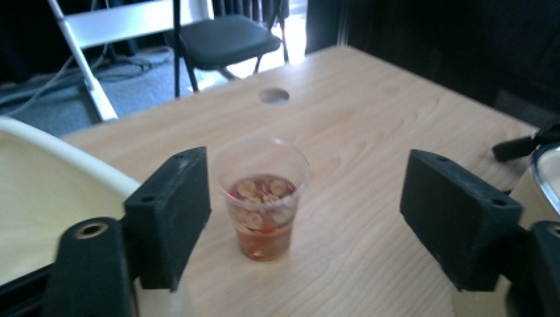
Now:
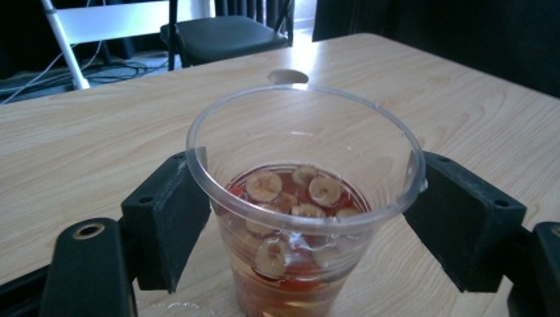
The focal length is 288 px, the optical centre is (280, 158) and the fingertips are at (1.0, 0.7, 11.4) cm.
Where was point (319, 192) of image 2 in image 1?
[275, 188]
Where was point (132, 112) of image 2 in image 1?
[166, 131]
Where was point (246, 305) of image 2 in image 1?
[244, 248]
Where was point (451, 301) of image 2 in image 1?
[357, 240]
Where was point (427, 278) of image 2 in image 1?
[347, 229]
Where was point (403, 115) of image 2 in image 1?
[354, 124]
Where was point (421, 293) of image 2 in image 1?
[342, 237]
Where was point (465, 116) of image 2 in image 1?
[400, 122]
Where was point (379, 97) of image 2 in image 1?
[340, 109]
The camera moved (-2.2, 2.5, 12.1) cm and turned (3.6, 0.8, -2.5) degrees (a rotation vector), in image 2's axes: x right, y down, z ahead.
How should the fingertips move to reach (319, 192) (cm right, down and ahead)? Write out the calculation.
Same point in image 1: (275, 188)
Lens distortion: small
Without the rotation = (275, 188) rotated by (-3.6, -0.8, 2.5) degrees = (269, 206)
Disparity in x = 269 - 319 = -50 px
Pixels from centre = 269 - 280 = -11 px
Depth = (focal length * move right - pixels from centre * move ahead) / disparity = (288 * (-2.2) - (-11) * 12.1) / (-50) = (-633.6 - (-133.1)) / (-50) = -500.5 / (-50) = 10.0 cm
Right of the camera = (x - centre x) * depth / focal length = (319 - 280) * 10.0 / 288 = 1.4 cm
Down from the camera = (y - centre y) * depth / focal length = (192 - 158) * 10.0 / 288 = 1.2 cm
From the fingertips = (right, down, depth) - fingertips = (1.4, 1.2, 10.0) - (1.0, 0.7, 11.4) = (0.4, 0.5, -1.4) cm
Is that point where the fingertips would close? yes
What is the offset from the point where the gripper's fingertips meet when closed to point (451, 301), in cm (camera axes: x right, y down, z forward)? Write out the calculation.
Same point in image 1: (357, 240)
Lens distortion: small
Without the rotation = (357, 240) rotated by (-3.6, -0.8, 2.5) degrees = (350, 263)
Disparity in x = 350 - 451 = -101 px
Pixels from centre = 350 - 280 = 70 px
Depth = (focal length * move right - pixels from centre * move ahead) / disparity = (288 * (-2.2) - 70 * 12.1) / (-101) = (-633.6 - 847) / (-101) = -1480.6 / (-101) = 14.7 cm
Right of the camera = (x - centre x) * depth / focal length = (451 - 280) * 14.7 / 288 = 8.7 cm
Down from the camera = (y - centre y) * depth / focal length = (301 - 158) * 14.7 / 288 = 7.3 cm
From the fingertips = (right, down, depth) - fingertips = (8.7, 7.3, 14.7) - (1.0, 0.7, 11.4) = (7.7, 6.6, 3.3) cm
Is that point where the fingertips would close? no
